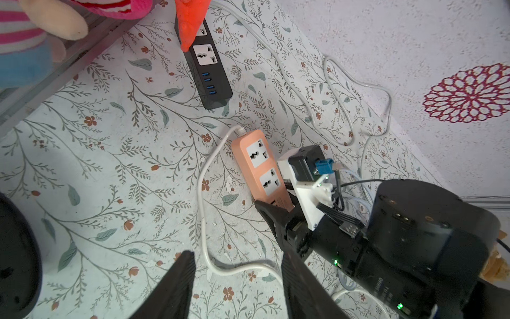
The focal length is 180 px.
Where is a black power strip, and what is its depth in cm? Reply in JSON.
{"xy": [202, 57], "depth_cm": 30.0}
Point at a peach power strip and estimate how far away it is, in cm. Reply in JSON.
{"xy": [254, 155], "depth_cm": 28.0}
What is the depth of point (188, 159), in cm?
28.7
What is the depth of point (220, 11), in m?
0.37
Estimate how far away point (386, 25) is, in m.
0.41
